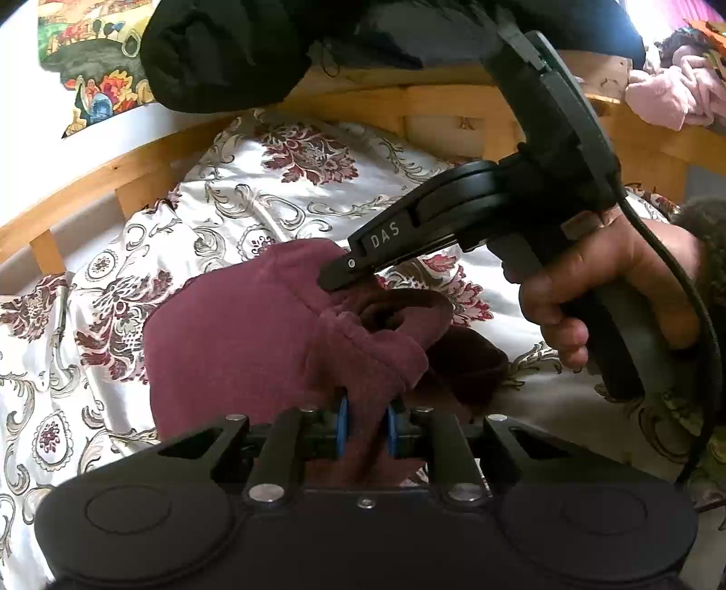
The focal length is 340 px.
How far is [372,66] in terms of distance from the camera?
412 mm

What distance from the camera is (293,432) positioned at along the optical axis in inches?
3.36

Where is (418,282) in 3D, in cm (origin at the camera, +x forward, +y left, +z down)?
(32.5, -4.9, -3.0)

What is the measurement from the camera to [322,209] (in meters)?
0.42

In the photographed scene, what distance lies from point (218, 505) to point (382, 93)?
0.58 meters

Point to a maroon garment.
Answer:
[254,327]

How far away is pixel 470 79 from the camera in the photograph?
378 mm

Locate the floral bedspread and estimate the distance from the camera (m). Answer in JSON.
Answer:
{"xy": [254, 191], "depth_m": 0.419}

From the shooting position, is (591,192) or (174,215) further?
(174,215)

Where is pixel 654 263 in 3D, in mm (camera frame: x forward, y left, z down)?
(108, -125, -22)

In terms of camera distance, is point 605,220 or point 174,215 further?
point 174,215

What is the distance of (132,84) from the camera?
425 millimetres

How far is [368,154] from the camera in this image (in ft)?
1.61

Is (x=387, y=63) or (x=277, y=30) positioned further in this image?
(x=387, y=63)

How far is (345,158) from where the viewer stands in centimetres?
48.1

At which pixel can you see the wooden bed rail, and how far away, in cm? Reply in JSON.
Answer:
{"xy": [91, 182], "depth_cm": 39.9}

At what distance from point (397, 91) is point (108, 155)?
21.25 inches

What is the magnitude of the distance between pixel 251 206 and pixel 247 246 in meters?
0.06

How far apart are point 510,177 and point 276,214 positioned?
1.126 feet

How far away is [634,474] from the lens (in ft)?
0.17
